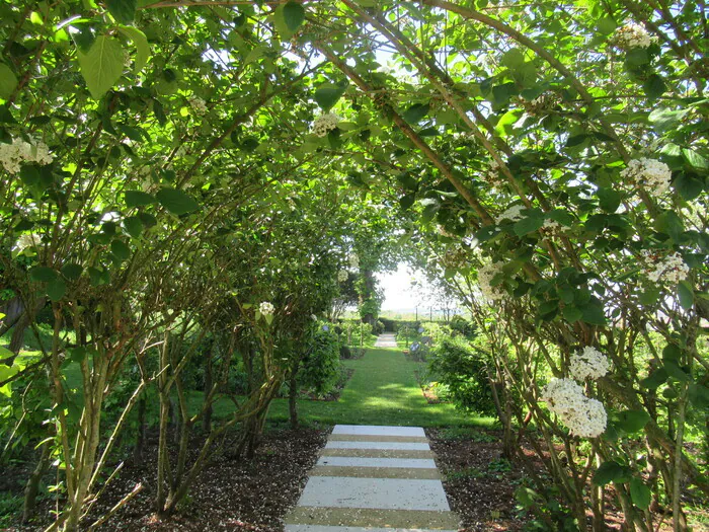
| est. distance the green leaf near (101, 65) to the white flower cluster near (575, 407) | 908 millimeters. |
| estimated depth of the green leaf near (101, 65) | 707 millimeters. |
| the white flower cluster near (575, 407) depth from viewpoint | 951 millimeters. |
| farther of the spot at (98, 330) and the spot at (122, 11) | The spot at (98, 330). |
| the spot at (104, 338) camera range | 1229 millimeters. |
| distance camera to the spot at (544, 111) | 1038 millimeters. |
